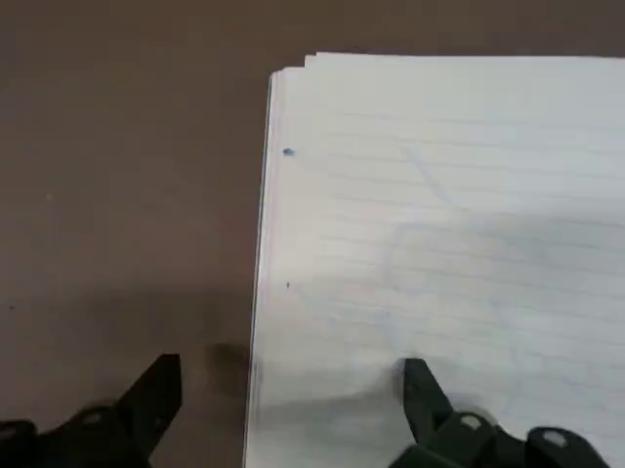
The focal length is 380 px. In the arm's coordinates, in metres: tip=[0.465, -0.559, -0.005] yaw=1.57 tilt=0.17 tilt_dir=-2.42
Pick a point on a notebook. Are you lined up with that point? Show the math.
Notebook: pixel (443, 207)
Where the gripper would land: (294, 362)
Offset right in the picture ~ 0.059 m
Offset up in the picture ~ 0.063 m
Picture right, in the arm's axes = (cos(yaw), sin(yaw)) = (cos(1.57), sin(1.57)) = (0.001, 1.000)
Picture up, in the arm's axes = (-sin(yaw), cos(yaw)) = (-1.000, 0.001)
Move = offset right * picture right + offset up * picture up = 0.059 * (0.001, 1.000) + 0.063 * (-1.000, 0.001) = (-0.063, 0.059) m
Target = tip + move = (0.465, -0.559) + (-0.063, 0.059) = (0.402, -0.500) m
Distance to move = sqrt((-0.063)**2 + 0.059**2) = 0.086 m
Lined up (within 0.02 m)? 0.086 >= 0.02, so no
